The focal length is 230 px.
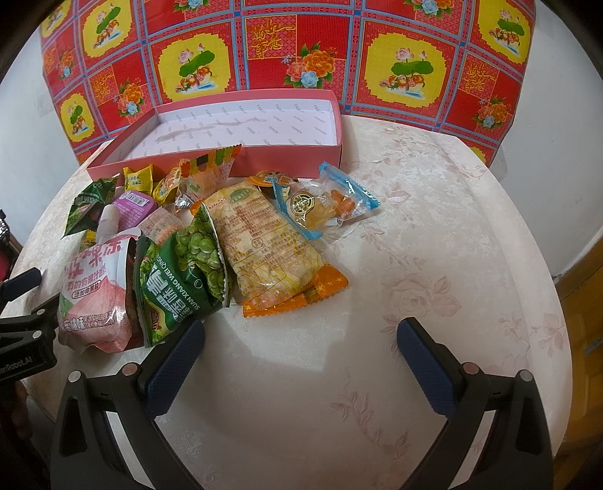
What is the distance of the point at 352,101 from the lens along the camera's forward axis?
270mm

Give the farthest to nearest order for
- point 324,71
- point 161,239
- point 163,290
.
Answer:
1. point 324,71
2. point 161,239
3. point 163,290

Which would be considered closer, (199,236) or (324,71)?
(199,236)

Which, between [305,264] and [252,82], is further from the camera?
[252,82]

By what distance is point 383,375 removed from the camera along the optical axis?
0.099 m

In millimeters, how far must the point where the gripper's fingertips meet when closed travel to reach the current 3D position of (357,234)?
63

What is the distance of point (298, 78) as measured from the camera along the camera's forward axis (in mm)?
247

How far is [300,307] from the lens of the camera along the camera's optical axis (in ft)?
0.370

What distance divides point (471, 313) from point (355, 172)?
0.482ft

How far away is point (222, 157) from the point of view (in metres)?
0.144

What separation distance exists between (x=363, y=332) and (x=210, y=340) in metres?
0.081

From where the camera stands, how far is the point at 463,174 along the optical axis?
200 mm

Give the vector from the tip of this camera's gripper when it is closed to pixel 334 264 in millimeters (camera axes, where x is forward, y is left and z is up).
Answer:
(7, -18, 30)

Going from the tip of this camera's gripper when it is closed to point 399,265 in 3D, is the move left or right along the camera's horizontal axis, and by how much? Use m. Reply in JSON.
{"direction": "right", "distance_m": 0.059}

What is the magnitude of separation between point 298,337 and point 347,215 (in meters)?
0.081

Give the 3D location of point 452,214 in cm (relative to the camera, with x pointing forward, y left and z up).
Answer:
(16.2, -12.6, 3.2)

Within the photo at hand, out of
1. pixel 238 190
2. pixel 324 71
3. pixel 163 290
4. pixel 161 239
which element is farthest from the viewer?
pixel 324 71

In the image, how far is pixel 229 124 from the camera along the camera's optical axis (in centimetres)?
25.2

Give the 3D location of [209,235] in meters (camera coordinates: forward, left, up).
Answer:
(0.116, 0.049, 0.009)

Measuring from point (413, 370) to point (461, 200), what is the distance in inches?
6.41

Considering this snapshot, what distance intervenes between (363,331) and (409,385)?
0.039 metres

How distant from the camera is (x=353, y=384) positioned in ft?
0.319

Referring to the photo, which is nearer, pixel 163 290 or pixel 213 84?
pixel 163 290

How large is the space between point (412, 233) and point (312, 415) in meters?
0.131

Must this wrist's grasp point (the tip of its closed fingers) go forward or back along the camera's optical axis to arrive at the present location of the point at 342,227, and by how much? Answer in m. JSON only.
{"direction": "forward", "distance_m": 0.024}

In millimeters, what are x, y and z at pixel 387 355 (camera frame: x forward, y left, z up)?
(105, -44, -53)

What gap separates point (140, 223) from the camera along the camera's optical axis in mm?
138
